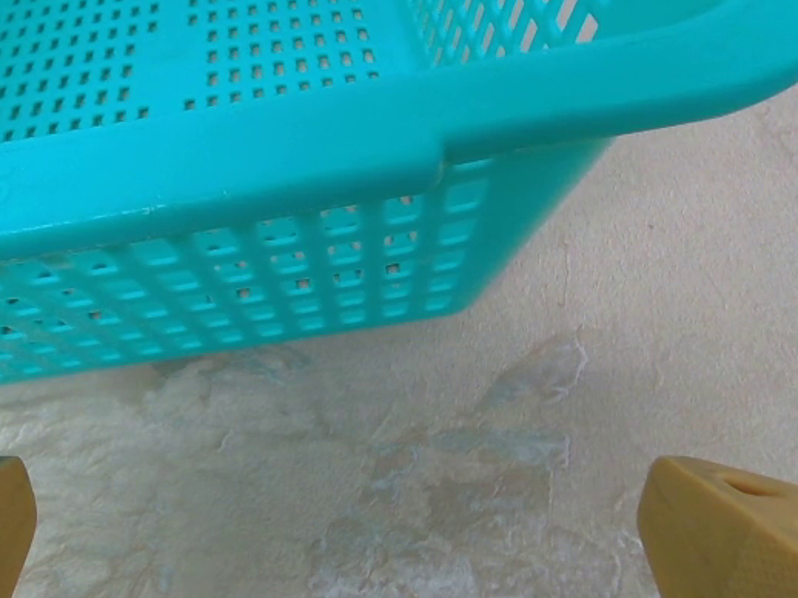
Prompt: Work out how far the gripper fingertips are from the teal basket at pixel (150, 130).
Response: About 5.9 centimetres.

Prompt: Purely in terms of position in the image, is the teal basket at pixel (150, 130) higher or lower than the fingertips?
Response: Higher.

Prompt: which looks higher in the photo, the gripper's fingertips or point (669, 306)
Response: Point (669, 306).

